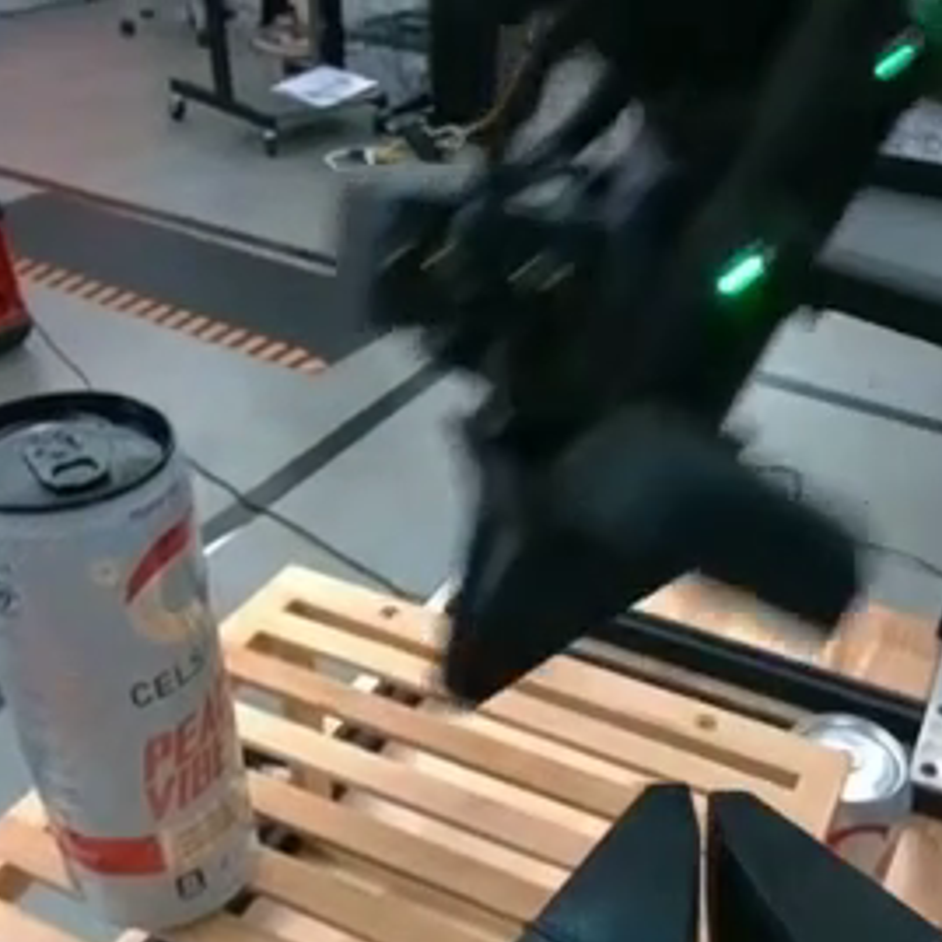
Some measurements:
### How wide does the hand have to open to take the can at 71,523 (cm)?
5.4 cm wide.

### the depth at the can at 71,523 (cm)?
About 25.6 cm from the camera.

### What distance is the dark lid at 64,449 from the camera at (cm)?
The dark lid at 64,449 sits about 26.9 cm away.

